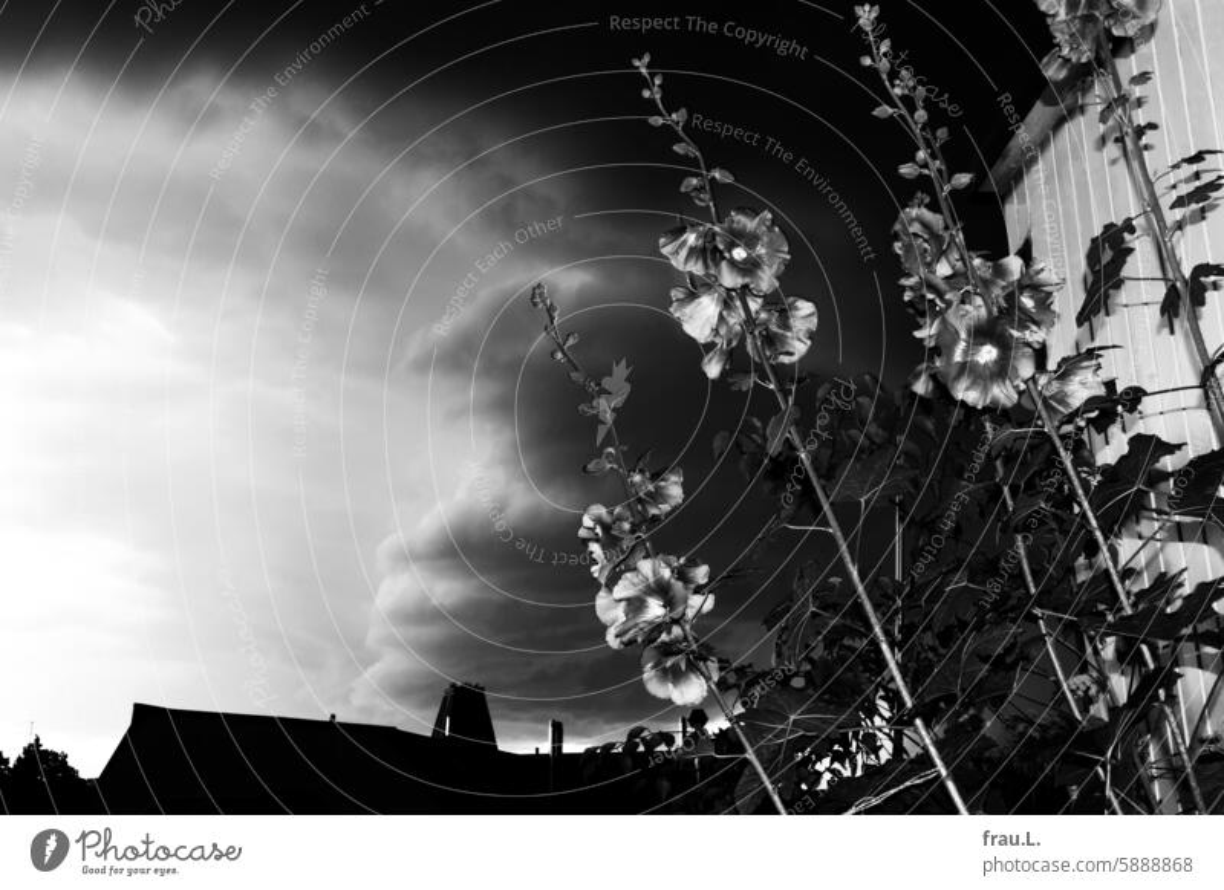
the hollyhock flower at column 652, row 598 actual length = 104 mm
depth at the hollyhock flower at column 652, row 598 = 1155 mm
